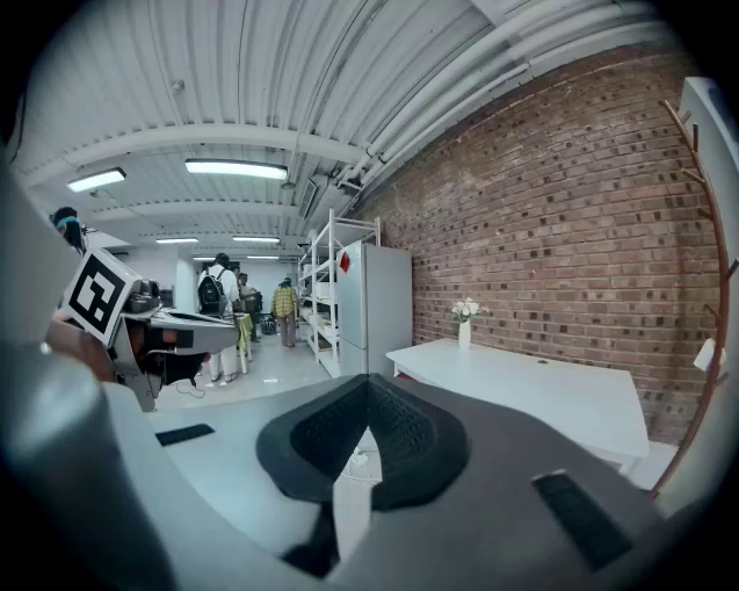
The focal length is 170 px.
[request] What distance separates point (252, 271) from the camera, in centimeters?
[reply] 442.3 centimeters
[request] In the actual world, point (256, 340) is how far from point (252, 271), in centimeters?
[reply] 202.8 centimeters
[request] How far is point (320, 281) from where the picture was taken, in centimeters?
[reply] 276.7 centimeters
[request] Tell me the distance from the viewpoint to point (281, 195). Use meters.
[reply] 2.869 meters
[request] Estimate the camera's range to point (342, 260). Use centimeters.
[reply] 150.0 centimeters
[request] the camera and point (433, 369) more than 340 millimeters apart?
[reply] Yes
